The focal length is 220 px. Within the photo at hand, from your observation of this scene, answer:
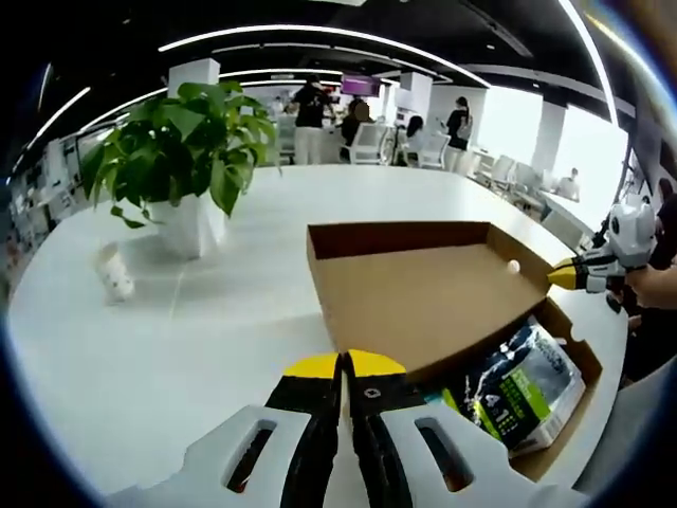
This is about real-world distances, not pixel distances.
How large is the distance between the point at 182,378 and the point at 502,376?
356 mm

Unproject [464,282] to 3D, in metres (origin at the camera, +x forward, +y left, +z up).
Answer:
(0.239, -0.141, -0.034)

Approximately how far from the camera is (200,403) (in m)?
0.161

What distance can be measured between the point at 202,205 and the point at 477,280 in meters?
0.410

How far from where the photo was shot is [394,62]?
4.261 m

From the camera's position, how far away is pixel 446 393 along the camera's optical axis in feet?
0.576

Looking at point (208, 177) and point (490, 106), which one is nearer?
point (208, 177)

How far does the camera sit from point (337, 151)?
2692 millimetres

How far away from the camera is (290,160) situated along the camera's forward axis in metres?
2.733

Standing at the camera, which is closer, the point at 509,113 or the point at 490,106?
the point at 509,113

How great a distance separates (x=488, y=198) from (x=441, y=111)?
6.010 m

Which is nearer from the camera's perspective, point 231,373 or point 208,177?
point 231,373

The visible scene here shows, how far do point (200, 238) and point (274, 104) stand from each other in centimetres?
663.5

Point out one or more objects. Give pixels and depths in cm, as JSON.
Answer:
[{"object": "lid", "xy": [423, 296], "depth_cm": 21.5}]

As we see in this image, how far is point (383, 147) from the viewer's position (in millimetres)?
2640

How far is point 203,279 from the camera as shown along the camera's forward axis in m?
0.310

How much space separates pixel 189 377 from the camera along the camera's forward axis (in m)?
0.182

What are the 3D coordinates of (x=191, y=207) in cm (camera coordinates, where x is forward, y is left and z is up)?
(28.3, 23.9, 7.0)
